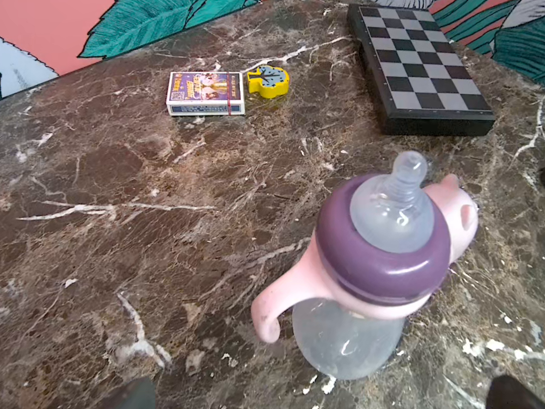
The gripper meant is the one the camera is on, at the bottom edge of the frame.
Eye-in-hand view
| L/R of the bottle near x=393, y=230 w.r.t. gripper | right |
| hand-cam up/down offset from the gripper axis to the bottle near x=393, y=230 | 10mm up |
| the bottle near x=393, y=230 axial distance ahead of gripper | 65mm |
